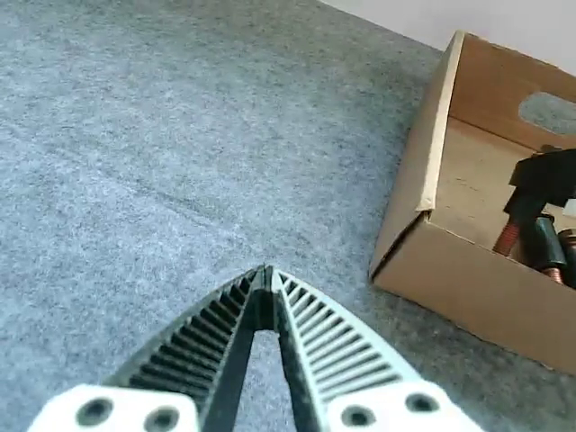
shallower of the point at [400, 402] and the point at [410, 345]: the point at [400, 402]
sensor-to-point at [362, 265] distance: 21.3 centimeters
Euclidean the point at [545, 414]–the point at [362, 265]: 10.9 centimeters
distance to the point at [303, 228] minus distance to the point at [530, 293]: 5.2 centimeters
